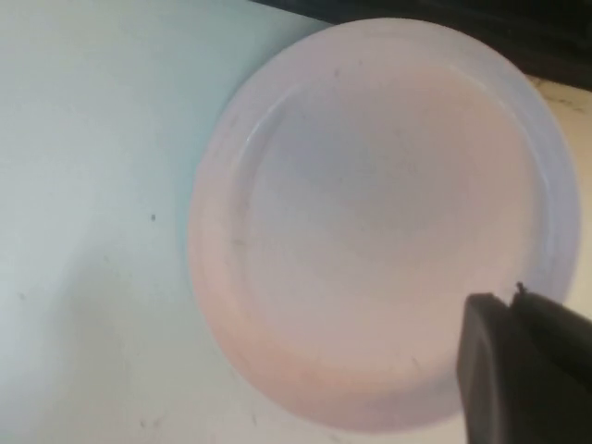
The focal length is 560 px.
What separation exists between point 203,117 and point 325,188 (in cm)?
9.4

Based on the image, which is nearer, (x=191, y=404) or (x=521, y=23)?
(x=521, y=23)

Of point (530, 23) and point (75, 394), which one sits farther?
point (75, 394)

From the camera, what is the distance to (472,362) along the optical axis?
0.354ft

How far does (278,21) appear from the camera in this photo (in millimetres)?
307

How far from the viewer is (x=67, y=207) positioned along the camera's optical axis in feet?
1.273

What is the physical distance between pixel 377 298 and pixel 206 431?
0.129 meters

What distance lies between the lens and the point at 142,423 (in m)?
0.342

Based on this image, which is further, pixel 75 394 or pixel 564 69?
pixel 75 394

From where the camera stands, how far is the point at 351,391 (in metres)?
0.270

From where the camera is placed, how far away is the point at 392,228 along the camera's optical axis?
26.7cm

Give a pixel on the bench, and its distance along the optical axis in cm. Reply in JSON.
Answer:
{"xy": [84, 185], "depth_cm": 38.1}

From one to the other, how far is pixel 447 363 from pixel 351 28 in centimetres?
16.2

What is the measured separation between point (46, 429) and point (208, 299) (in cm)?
17.2

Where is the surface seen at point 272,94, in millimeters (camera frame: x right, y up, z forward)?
(-9, 71, 299)

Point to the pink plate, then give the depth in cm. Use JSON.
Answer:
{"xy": [379, 223], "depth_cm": 27.1}

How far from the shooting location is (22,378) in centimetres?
40.2

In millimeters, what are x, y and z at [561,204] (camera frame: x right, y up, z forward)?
(112, 10, 233)

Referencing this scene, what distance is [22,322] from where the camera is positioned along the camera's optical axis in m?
0.404
